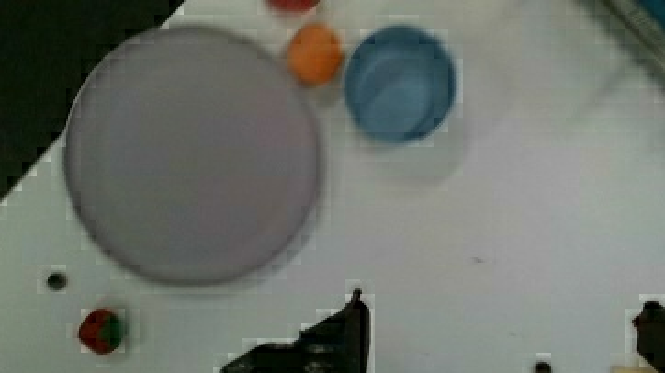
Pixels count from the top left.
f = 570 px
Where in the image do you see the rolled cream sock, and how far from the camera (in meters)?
not in view
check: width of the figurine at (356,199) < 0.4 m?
not in frame
